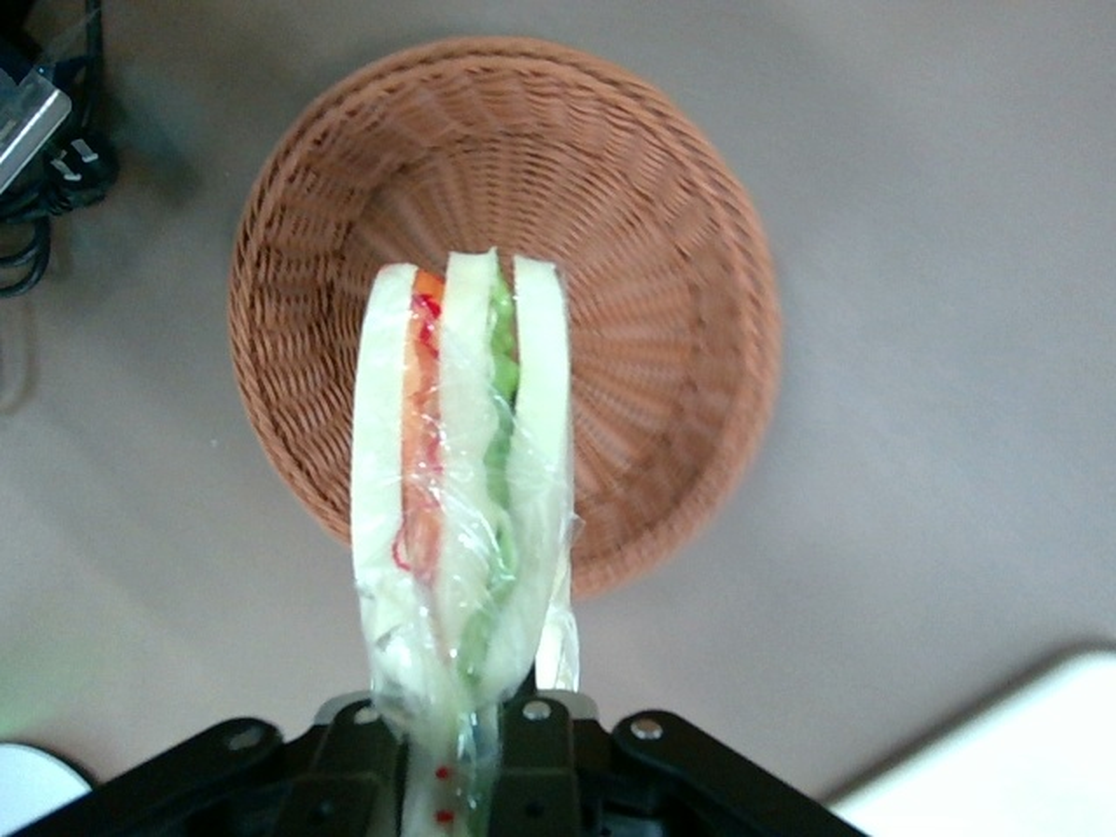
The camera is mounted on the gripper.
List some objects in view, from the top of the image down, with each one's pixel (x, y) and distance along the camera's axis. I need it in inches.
- brown wicker basket: [564, 156], 14.1 in
- white rectangular object: [1041, 761], 16.5 in

